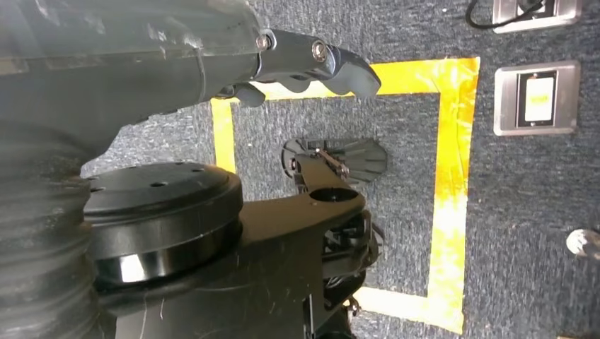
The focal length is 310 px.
**From where the camera sits, does point column 187, row 234 lie nearer than point column 247, row 280?**
Yes.

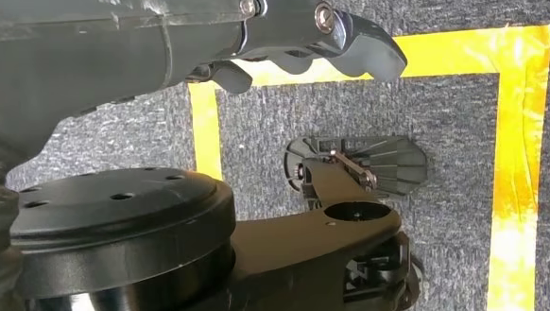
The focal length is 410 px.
**From where the camera sits, does point column 381, row 263 lie nearer than point column 290, row 129?**
Yes.

